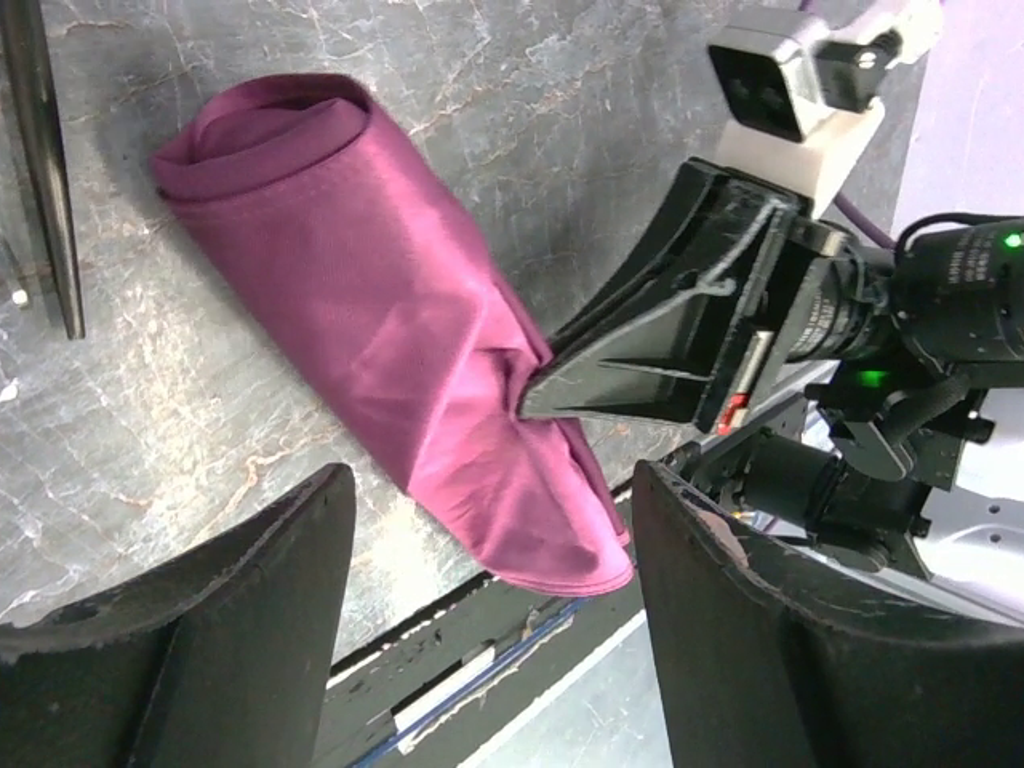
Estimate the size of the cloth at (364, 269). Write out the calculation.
True span ≈ 23.2 cm
Edges: (224, 93), (617, 587)
Span in the image = √((617 - 224)² + (587 - 93)²) = 631 px
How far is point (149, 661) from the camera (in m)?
0.061
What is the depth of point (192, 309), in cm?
21.7
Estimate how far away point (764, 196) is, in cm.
25.2
